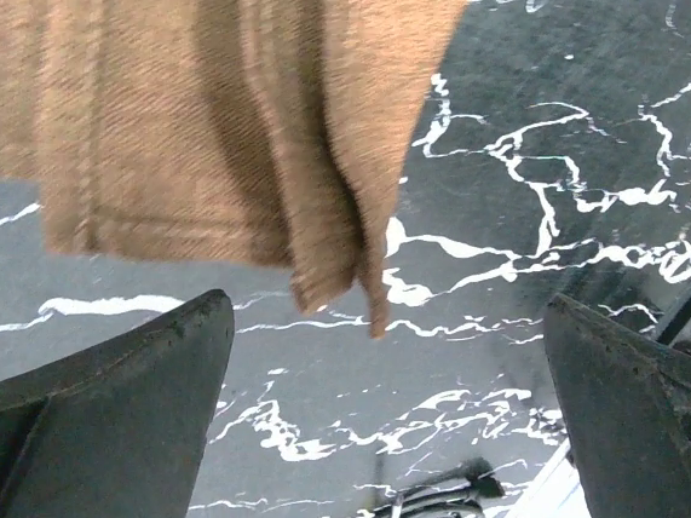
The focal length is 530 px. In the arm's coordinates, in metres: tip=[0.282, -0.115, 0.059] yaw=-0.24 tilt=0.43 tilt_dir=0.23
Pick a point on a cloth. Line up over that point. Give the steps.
Cloth: pixel (180, 78)
Going straight down, the gripper lands at: (338, 213)
Gap right in the picture ≈ -0.039 m
Gap up in the picture ≈ 0.062 m
Picture right, in the arm's axes = (cos(yaw), sin(yaw)) = (cos(-0.24), sin(-0.24)) = (0.971, -0.238)
Picture up, in the arm's axes = (-sin(yaw), cos(yaw)) = (0.238, 0.971)
Move = gap right · picture right + gap up · picture up = -0.039 · (0.971, -0.238) + 0.062 · (0.238, 0.971) = (-0.023, 0.069) m
Goal = tip + move = (0.282, -0.115) + (-0.023, 0.069) = (0.259, -0.046) m
Distance to move = √((-0.023)² + 0.069²) = 0.073 m
Lined up to begin with (within 0.02 m)? 0.073 ≥ 0.02, so no
